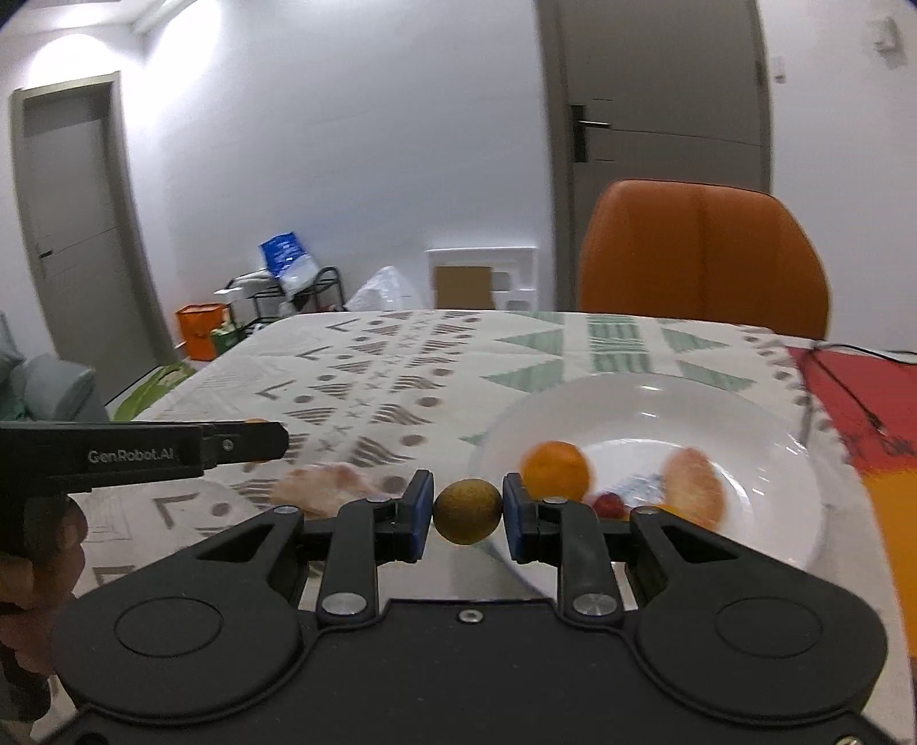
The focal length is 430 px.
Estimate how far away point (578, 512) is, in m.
0.090
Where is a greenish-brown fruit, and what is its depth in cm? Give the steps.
Pixel: (467, 510)
Endpoints: (467, 479), (467, 545)
Span in pixels = 545 - 479 = 66 px
Actual span ≈ 2.0 cm
Depth = focal length * actual span / span in pixels = 430 * 2.0 / 66 = 13.0 cm
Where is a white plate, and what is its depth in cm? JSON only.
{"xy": [774, 436], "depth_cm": 22.4}
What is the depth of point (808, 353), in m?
0.374
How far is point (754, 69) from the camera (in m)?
1.014
